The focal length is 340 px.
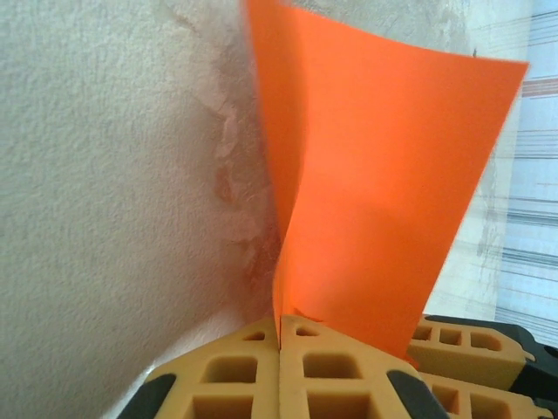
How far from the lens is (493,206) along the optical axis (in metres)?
0.47

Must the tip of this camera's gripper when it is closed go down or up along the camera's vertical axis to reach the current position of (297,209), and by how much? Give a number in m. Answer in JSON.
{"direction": "up", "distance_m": 0.034}

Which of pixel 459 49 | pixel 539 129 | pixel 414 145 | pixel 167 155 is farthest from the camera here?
pixel 539 129

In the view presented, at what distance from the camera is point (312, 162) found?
11.5cm

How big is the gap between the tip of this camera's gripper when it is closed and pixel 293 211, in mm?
41

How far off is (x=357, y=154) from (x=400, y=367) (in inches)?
2.69

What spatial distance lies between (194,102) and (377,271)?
8.2 cm

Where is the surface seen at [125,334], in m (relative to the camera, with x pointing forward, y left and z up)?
(0.083, 0.037, -0.031)

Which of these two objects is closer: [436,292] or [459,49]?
[459,49]

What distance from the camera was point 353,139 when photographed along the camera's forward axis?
11.2 centimetres

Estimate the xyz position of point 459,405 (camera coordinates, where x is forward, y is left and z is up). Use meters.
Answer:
(0.101, -0.055, -0.059)

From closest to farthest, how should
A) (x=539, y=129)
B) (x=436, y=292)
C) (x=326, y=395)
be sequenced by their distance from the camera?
(x=326, y=395)
(x=436, y=292)
(x=539, y=129)

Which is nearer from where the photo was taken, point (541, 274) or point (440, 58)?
point (440, 58)

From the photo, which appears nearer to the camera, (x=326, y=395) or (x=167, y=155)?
(x=326, y=395)

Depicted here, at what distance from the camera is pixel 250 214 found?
0.11 metres

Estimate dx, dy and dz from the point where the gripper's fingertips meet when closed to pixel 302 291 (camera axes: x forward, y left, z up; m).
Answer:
(0.029, -0.009, 0.004)

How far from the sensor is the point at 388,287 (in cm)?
12.0

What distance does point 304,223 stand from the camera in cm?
11.8

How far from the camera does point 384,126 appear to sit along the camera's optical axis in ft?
0.36

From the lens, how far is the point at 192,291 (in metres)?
0.10

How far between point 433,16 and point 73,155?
23.2cm

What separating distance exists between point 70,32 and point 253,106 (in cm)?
5.2

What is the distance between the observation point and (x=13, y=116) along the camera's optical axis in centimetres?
6.2

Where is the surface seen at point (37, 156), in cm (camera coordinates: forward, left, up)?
(6.6, 4.6, 1.0)

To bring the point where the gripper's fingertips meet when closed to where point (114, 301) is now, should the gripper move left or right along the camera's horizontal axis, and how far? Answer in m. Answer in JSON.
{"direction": "left", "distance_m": 0.039}

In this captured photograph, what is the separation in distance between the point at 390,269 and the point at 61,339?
3.86 inches
